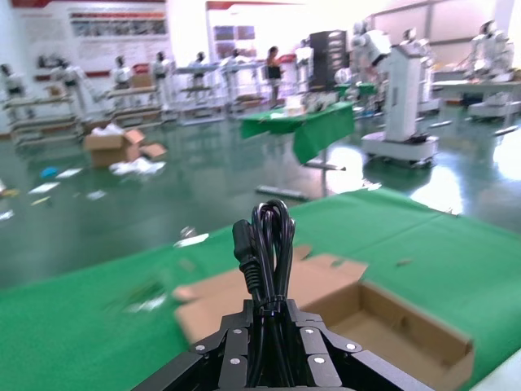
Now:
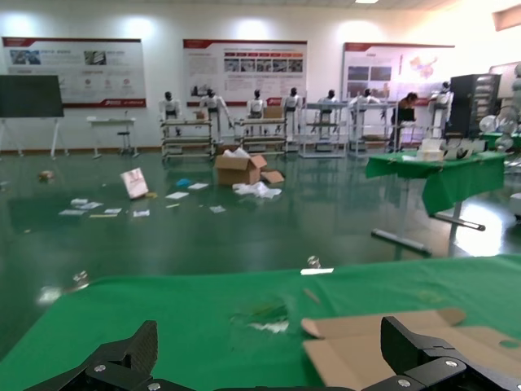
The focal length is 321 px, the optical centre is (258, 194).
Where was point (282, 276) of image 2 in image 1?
[158, 253]
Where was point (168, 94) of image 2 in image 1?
[4, 67]
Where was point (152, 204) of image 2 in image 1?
[15, 203]
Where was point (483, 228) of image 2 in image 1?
[345, 168]
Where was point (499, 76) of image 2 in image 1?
[345, 33]
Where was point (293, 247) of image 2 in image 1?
[184, 218]
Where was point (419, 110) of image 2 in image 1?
[286, 67]
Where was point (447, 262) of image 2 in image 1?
[302, 207]
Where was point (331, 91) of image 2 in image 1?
[200, 54]
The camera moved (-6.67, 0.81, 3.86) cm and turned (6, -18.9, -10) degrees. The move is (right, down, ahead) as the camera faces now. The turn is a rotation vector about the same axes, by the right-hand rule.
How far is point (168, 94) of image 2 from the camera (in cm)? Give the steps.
Same point in image 1: (4, 67)
Lens distortion: small
With the camera's turn undone = (4, 67) rotated by (-6, 18.9, 10) degrees = (167, 95)
Disparity in x = 167 - 168 = -1 px, too small to triangulate
Depth: about 723.9 cm
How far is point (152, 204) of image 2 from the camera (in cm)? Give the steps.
Same point in image 1: (15, 203)
Lens distortion: small
With the camera's turn undone = (15, 203) rotated by (-6, 18.9, 10) degrees = (151, 205)
Disparity in x = 151 - 152 = -1 px, too small to triangulate
Depth: about 372.8 cm
